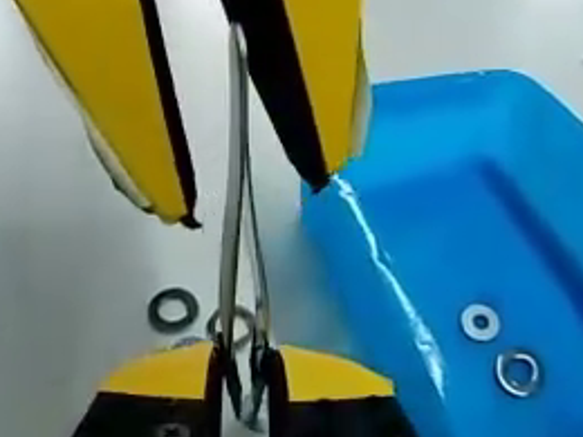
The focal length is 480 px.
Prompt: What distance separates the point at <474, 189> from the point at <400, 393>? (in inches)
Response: 5

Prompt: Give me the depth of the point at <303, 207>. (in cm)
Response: 20

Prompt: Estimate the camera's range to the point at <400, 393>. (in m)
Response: 0.13

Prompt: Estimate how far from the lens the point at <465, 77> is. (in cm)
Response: 20

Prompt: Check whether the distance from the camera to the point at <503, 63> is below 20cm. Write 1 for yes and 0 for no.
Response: 0

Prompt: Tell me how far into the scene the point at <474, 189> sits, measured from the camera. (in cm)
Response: 22

